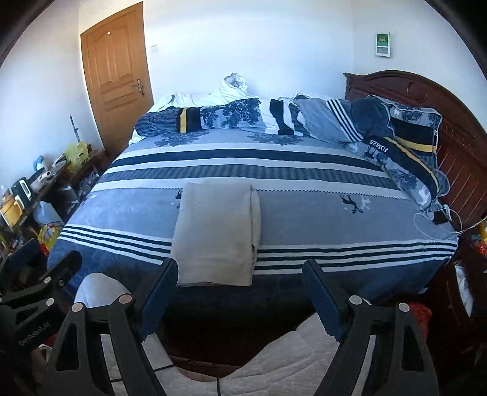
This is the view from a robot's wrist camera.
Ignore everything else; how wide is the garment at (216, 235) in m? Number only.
0.232
